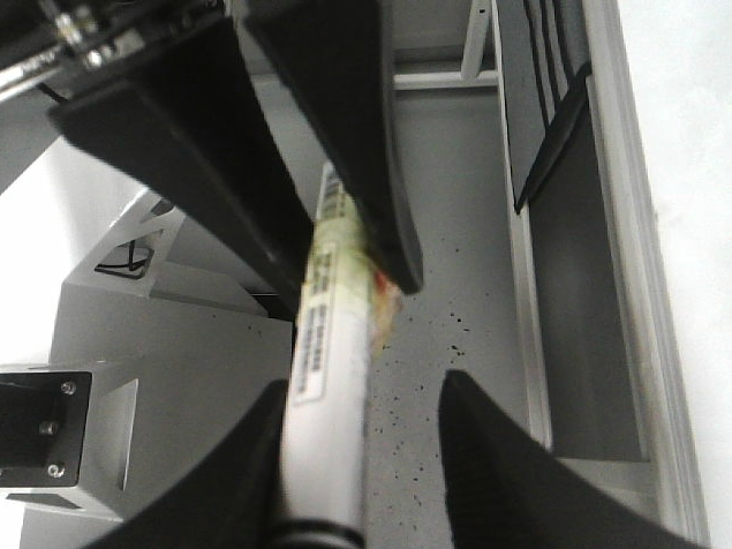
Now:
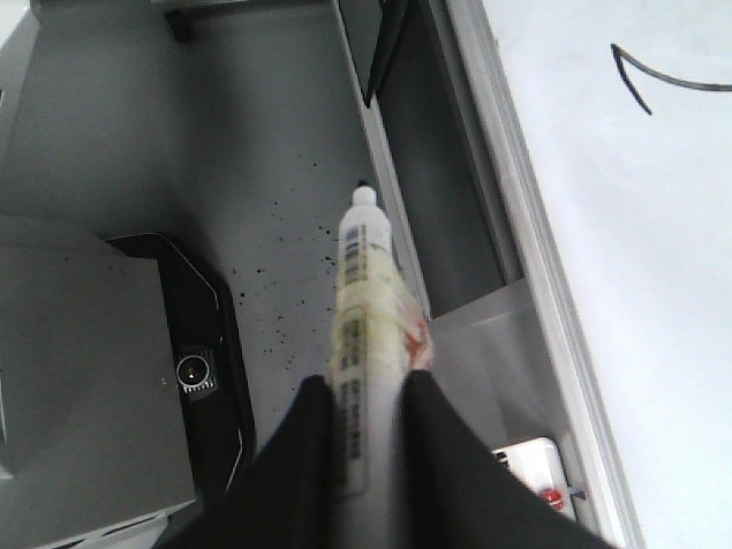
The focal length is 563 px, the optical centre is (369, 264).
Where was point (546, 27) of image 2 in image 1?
[717, 213]
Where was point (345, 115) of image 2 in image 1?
[496, 206]
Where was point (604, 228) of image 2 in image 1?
out of view
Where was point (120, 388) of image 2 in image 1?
hidden
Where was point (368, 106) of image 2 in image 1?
[517, 212]
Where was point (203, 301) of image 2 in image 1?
hidden
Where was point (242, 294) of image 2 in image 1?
hidden
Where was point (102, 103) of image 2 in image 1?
hidden
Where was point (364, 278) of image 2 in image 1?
moved
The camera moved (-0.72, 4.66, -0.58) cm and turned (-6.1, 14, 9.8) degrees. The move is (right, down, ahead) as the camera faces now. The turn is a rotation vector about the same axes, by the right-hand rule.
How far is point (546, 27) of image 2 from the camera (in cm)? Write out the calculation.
Same point in image 1: (717, 213)
Lens distortion: small
With the camera's turn undone = (717, 213) rotated by (6.1, -14, -9.8) degrees = (537, 118)
Parallax in y = 118 - 27 = 91 px
Pixels from centre = 118 - 264 = -146 px
Depth = (focal length · move down - pixels from centre · move ahead) / parallax = (563 · 4.66 - (-146) · (-0.58)) / 91 = (2623.58 - 84.68) / 91 = 2538.9 / 91 = 27.9 cm
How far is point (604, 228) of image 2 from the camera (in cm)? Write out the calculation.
Same point in image 1: out of view, so can't triangulate
Depth by eye ≈ 26.9 cm
